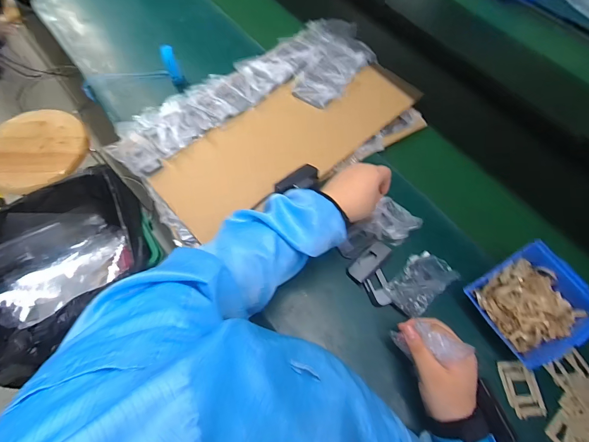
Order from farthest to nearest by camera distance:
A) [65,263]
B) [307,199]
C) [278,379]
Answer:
[65,263] → [307,199] → [278,379]

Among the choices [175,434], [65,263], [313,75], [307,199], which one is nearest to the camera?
[175,434]

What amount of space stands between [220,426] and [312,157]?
1.514ft

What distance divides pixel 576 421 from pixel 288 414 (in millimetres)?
417

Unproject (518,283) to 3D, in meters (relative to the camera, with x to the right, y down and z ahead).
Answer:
(0.313, 0.087, 0.450)

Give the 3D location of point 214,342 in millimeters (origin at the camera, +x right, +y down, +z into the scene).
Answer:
(-60, 91, 240)

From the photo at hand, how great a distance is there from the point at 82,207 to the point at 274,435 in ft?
2.79

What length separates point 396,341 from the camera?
426 mm

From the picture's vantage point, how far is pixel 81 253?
2.778 ft

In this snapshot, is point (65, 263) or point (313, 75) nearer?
point (313, 75)

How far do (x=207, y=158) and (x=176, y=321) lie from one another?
375mm

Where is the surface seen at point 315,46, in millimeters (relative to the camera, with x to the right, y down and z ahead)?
(44, -369, 681)

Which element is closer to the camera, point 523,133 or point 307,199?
point 307,199

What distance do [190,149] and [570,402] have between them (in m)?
0.68

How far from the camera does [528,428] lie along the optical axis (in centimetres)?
40.9

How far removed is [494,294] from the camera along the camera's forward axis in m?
0.45

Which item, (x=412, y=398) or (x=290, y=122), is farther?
(x=290, y=122)

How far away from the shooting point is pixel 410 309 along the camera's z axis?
46.1cm

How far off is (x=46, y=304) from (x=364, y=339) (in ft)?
2.56

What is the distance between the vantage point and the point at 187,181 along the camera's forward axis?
566 millimetres

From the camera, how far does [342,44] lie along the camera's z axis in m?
0.68

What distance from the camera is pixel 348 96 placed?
24.62 inches

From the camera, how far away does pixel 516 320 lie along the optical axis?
437 millimetres
